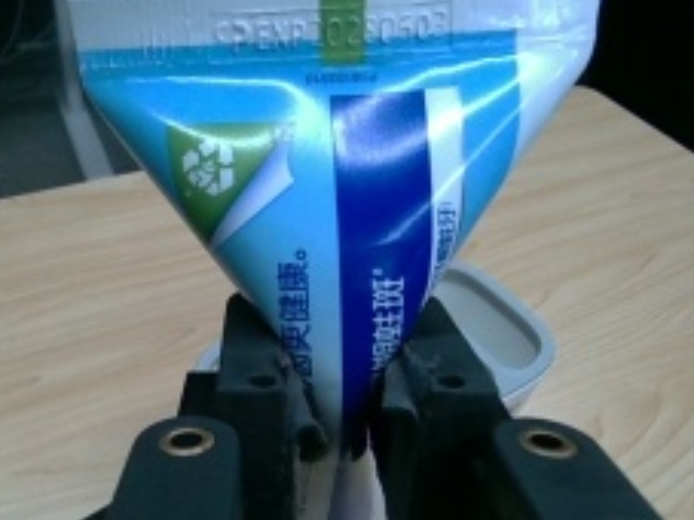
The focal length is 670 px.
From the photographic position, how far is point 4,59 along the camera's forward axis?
69.19 inches

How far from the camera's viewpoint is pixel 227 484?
0.06 meters

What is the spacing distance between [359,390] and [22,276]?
390mm

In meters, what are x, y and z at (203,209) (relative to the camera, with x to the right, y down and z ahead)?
(-0.019, -0.007, 0.085)

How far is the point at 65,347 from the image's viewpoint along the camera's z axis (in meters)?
0.38

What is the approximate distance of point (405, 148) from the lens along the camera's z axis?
0.280ft

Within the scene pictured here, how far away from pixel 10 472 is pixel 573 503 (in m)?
0.33

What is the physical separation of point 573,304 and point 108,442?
331mm

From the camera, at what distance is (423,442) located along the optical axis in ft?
0.26

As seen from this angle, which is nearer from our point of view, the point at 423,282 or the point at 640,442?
the point at 423,282

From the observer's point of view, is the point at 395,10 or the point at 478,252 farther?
the point at 478,252

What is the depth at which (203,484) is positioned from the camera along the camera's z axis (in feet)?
0.20

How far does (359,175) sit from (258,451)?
1.41 inches

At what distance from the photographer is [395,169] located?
0.280 feet

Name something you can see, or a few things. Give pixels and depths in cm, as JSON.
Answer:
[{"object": "toothpaste tube", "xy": [334, 163], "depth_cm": 8.4}]

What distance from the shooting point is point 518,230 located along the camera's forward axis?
1.800 feet

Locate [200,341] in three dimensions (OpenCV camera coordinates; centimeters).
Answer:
(-9.2, 5.1, 40.5)
